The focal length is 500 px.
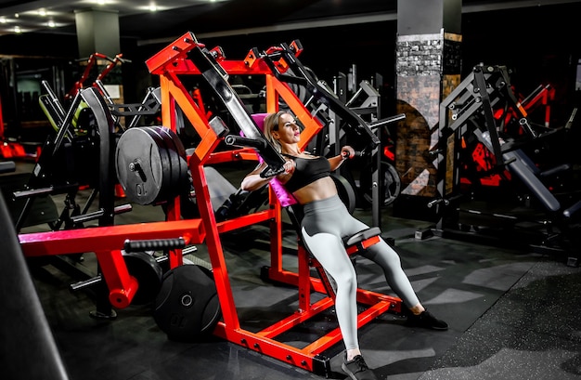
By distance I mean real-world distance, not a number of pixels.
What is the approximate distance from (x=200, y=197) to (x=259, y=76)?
30.8ft

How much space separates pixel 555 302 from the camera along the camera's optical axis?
3.33m

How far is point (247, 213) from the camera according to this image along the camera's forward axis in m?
4.73

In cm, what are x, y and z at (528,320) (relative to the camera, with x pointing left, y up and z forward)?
(-146, -80, 307)

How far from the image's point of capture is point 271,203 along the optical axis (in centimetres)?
362

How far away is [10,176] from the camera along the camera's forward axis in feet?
18.6

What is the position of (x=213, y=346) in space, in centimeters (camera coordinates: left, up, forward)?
(43, -88, 281)

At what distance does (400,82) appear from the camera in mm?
5445

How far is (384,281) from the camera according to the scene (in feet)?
12.6

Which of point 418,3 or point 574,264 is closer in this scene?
point 574,264

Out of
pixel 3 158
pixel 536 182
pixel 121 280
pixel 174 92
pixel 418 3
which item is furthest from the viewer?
pixel 3 158

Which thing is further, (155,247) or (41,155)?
(41,155)

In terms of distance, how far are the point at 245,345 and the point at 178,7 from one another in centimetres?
848

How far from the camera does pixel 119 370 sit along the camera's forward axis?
8.41 feet

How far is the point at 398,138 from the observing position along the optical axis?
559cm

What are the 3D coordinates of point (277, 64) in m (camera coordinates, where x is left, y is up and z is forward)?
(0.10, 0.89, 3.55)

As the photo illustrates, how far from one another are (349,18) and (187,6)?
3360 mm

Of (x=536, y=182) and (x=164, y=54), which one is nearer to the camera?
(x=164, y=54)

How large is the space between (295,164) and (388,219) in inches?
124

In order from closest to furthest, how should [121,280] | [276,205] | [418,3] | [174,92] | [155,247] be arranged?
[155,247] < [121,280] < [174,92] < [276,205] < [418,3]

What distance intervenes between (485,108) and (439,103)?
3.43ft

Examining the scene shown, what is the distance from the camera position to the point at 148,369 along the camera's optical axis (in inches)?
101

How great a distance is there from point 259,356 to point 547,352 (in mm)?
1536
